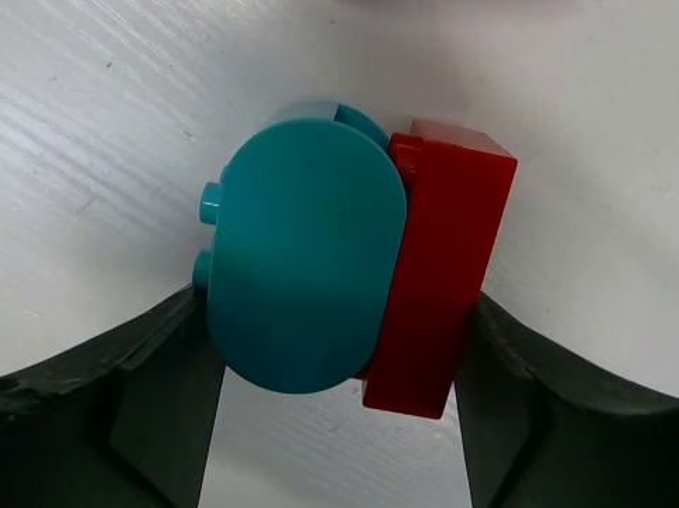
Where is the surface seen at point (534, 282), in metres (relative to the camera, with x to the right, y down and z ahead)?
(0.058, 0.009, 0.162)

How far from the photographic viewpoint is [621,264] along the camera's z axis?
0.161 metres

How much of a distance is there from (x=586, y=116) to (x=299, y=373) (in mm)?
100

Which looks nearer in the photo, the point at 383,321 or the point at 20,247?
the point at 383,321

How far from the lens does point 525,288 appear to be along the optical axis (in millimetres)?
162

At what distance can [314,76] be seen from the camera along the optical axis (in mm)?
136

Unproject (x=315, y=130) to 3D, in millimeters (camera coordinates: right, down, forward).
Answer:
(-5, -24, 107)

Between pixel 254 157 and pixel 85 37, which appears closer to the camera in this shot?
pixel 254 157

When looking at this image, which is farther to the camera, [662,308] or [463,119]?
[662,308]

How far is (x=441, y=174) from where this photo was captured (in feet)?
0.364

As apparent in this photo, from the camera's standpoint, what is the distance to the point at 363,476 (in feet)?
0.610

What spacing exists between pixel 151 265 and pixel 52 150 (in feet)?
0.126

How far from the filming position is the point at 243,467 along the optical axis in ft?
0.595

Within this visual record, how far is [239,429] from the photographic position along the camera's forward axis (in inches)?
6.92

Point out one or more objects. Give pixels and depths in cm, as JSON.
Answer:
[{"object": "table", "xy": [630, 181], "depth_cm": 15.2}]

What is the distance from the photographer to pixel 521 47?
136 mm

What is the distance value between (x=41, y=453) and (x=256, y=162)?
0.206 feet

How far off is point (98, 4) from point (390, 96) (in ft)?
0.237
